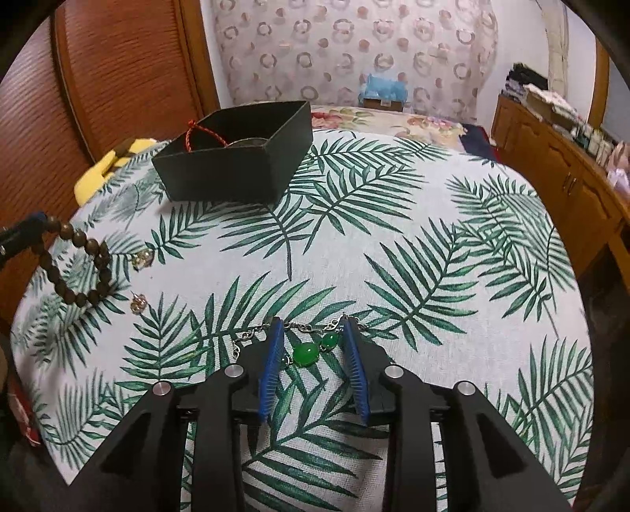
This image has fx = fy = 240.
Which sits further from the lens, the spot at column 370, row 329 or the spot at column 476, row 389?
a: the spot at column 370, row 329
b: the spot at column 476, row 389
a
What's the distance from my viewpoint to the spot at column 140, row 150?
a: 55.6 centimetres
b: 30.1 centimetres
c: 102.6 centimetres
a
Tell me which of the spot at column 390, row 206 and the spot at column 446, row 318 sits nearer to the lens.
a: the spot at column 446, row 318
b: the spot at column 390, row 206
a
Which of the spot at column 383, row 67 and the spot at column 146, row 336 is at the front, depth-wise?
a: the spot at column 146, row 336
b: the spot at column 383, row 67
a
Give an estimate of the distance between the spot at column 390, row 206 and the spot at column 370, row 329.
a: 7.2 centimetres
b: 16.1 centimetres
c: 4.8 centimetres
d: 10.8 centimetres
d
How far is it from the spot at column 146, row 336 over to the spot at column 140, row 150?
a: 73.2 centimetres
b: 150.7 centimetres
a
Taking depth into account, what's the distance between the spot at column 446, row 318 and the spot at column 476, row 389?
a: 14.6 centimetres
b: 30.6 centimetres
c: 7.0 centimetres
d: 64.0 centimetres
c
